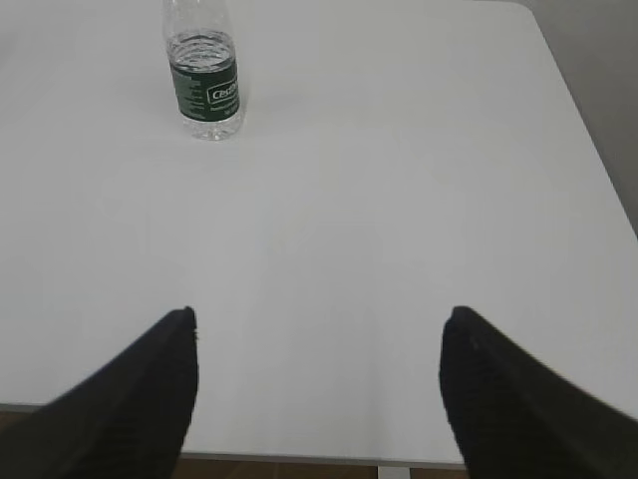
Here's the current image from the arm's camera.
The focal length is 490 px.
**Question:** which is nearer, the bottle at (204, 73) or the surface at (349, 413)
**Answer:** The surface at (349, 413)

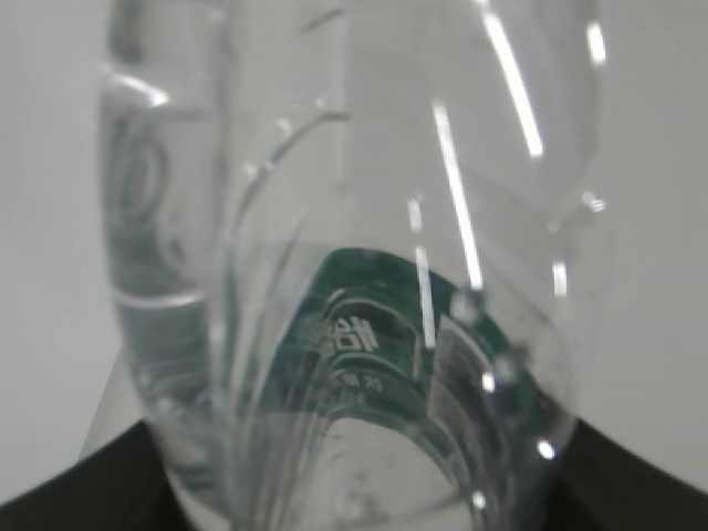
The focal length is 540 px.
**Question:** which is nearer, the surface at (685, 503) or the surface at (648, 181)
**Answer:** The surface at (685, 503)

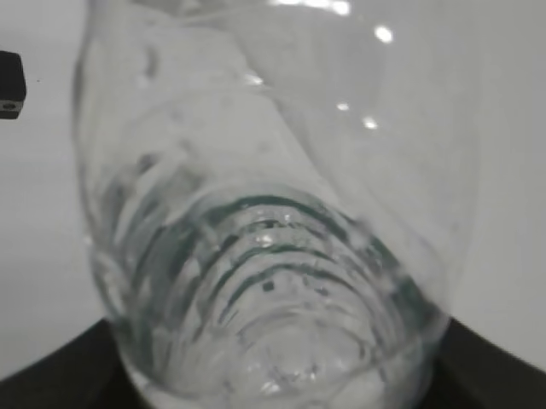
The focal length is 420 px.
**Question:** which is nearer, the surface at (54, 205) or the surface at (470, 290)
**Answer:** The surface at (54, 205)

